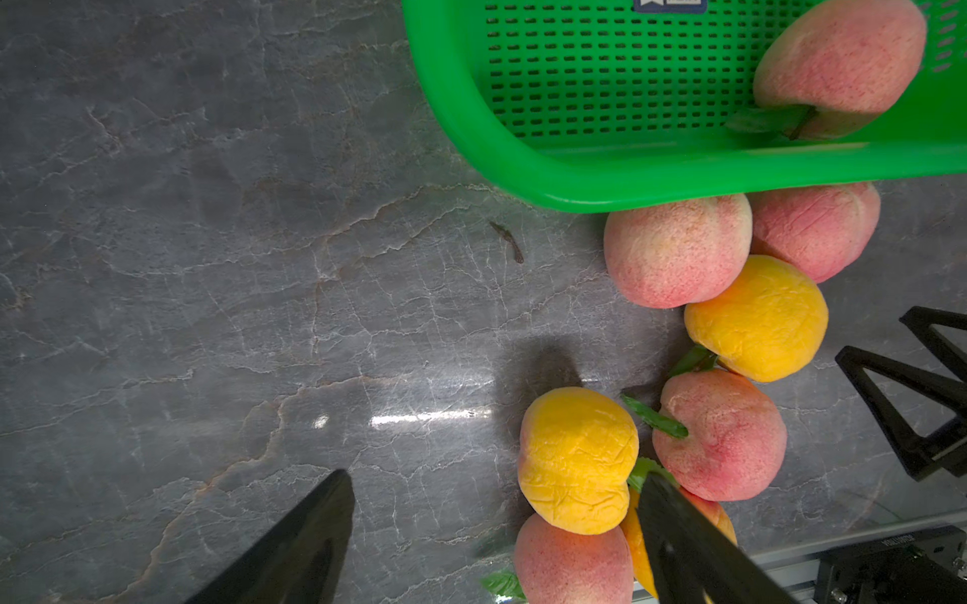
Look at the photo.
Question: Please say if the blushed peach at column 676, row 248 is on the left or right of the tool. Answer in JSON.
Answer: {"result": "right"}

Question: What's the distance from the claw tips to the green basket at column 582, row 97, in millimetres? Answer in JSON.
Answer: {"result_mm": 216}

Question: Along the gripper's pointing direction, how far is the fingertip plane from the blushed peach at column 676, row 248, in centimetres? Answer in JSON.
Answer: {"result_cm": 10.6}

